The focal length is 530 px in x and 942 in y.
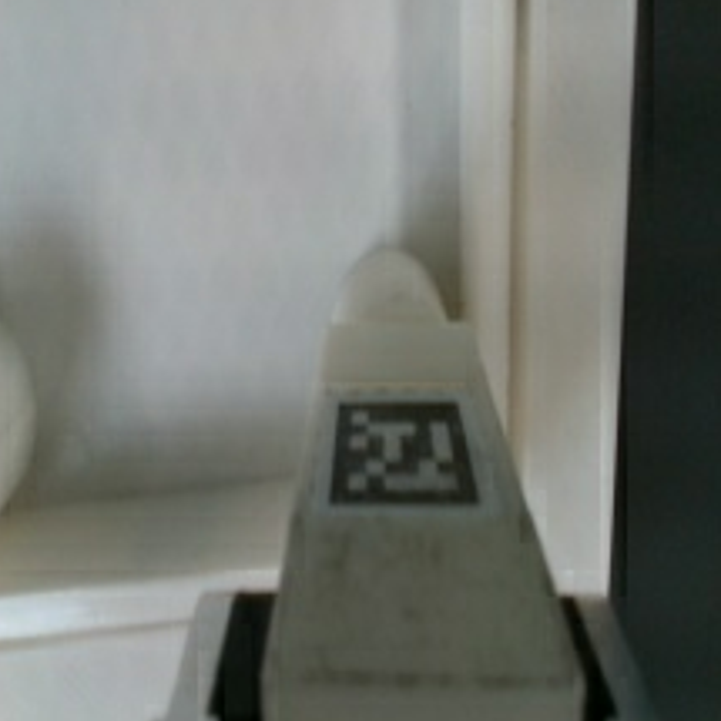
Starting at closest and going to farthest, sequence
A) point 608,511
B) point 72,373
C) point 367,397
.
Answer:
point 367,397 → point 608,511 → point 72,373

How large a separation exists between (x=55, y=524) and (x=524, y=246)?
0.427 ft

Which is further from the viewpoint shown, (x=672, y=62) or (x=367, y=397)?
(x=672, y=62)

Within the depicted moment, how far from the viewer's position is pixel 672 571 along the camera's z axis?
157mm

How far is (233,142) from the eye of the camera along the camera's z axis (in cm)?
13.1

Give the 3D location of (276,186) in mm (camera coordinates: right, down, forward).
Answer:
(-21, -25, 133)

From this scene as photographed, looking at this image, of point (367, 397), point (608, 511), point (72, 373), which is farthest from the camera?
point (72, 373)

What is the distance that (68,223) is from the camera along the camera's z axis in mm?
136

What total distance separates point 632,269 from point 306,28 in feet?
0.298

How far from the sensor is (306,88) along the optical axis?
0.422 feet

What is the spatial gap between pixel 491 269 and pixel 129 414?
0.325ft

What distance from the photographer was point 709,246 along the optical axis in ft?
0.453

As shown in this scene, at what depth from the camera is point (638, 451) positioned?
0.490ft

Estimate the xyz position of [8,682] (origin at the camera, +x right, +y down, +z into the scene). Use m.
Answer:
(-0.088, 0.045, 0.134)

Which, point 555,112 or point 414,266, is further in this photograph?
point 414,266

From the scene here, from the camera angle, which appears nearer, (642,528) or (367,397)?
(367,397)

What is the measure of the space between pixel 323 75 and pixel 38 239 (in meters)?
0.077

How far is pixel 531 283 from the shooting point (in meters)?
0.111

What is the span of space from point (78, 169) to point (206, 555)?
6.3 cm

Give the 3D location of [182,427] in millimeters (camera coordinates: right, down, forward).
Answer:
(-49, 10, 146)

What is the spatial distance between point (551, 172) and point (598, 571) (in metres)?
0.056

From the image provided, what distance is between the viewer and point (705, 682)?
0.165 meters

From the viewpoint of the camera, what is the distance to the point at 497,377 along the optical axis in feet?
0.380
